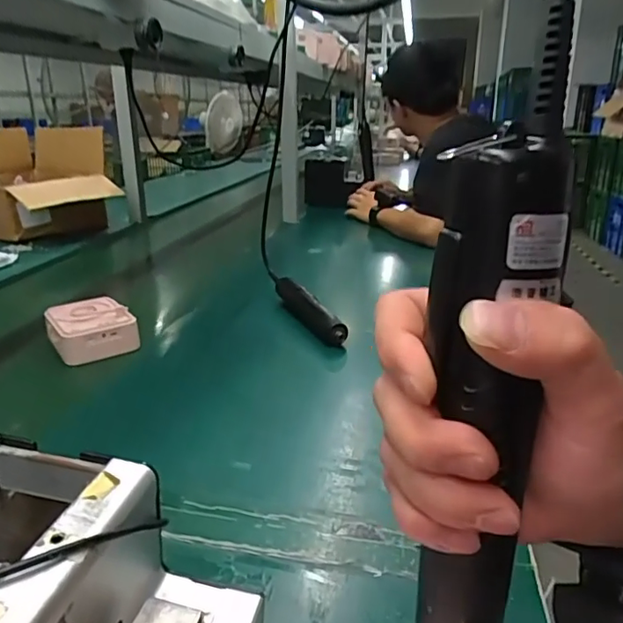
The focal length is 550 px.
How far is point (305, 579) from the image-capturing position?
0.38 metres

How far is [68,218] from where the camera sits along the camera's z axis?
1353 mm

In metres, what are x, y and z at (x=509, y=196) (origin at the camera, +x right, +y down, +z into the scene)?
(0.507, -0.293, 1.400)

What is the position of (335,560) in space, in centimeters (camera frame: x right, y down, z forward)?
(1.8, 18.1, 39.8)

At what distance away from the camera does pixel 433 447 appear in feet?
0.59

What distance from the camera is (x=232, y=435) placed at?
2.575ft

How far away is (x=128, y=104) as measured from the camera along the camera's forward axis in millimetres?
1366

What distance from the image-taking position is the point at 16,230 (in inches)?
49.87

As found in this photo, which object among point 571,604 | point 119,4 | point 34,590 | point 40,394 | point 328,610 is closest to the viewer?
point 34,590

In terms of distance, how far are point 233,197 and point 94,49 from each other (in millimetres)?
1194

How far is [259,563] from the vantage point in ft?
1.28

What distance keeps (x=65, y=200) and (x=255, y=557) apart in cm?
109.5

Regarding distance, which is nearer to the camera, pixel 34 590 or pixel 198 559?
pixel 34 590

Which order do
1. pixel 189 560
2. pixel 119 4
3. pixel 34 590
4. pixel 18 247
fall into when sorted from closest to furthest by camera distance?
pixel 34 590 < pixel 189 560 < pixel 119 4 < pixel 18 247

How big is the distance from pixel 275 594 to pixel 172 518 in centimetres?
11.0

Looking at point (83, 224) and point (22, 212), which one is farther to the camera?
point (83, 224)

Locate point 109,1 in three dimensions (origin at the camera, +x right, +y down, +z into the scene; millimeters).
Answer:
(-223, -342, 605)

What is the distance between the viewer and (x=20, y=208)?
4.067 ft

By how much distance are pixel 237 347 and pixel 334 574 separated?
39.8 centimetres

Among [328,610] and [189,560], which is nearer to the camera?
[328,610]

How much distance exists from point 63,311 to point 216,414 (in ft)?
0.83

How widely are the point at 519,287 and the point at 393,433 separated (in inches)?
2.61

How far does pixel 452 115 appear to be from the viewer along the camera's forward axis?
1.35 metres
